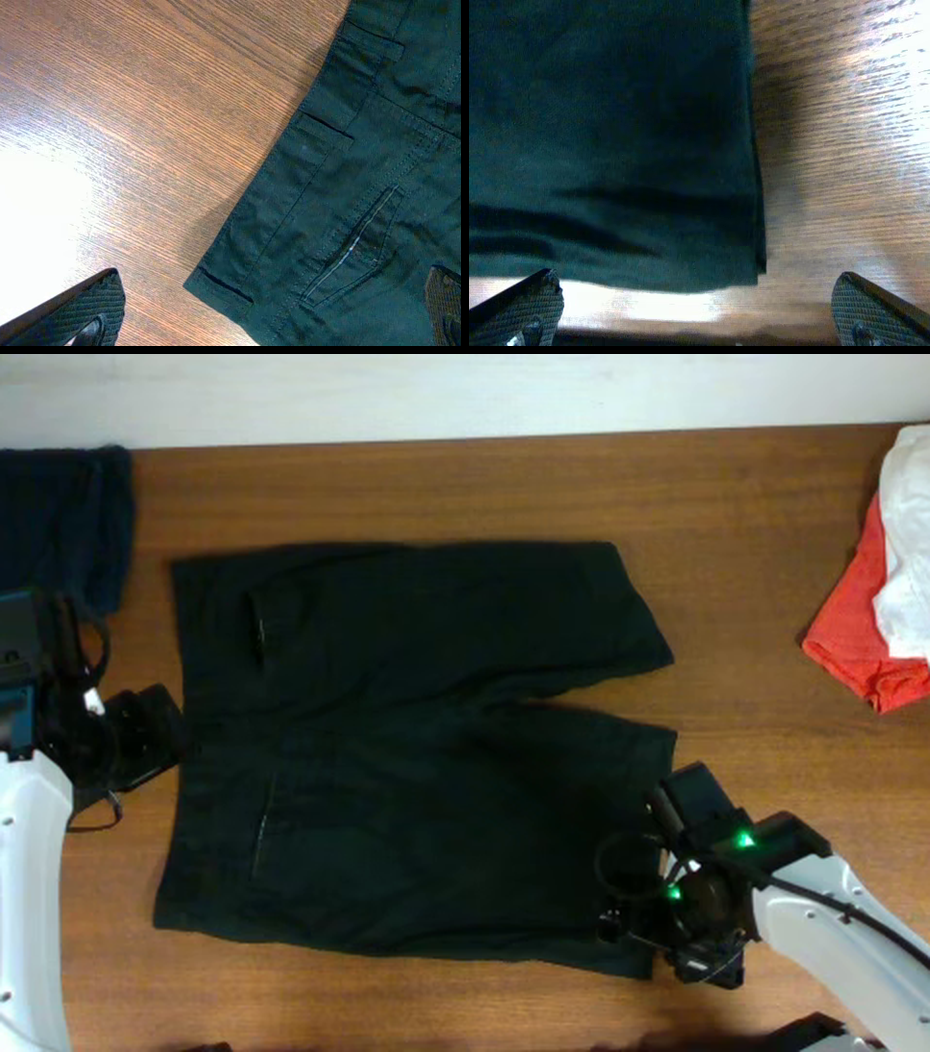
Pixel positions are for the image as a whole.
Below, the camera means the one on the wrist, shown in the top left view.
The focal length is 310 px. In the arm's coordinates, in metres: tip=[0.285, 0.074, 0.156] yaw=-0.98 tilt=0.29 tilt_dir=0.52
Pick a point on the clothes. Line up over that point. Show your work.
Clothes: pixel (429, 144)
Spot straight below the gripper: (271, 180)
Error right in the picture ≈ 0.133 m
Error up in the picture ≈ 0.031 m
Picture right, in the arm's axes = (cos(yaw), sin(yaw)) = (cos(-0.98), sin(-0.98)) = (0.557, -0.830)
Picture up, in the arm's axes = (-sin(yaw), cos(yaw)) = (0.830, 0.557)
Move = error right × picture right + error up × picture up = 0.133 × (0.557, -0.830) + 0.031 × (0.830, 0.557) = (0.100, -0.093) m
Target = tip + move = (0.285, 0.074) + (0.100, -0.093) = (0.385, -0.019) m
Length of the move = √(0.100² + (-0.093)²) = 0.137 m
Lined up before moving (within 0.02 m)? 0.137 ≥ 0.02, so no
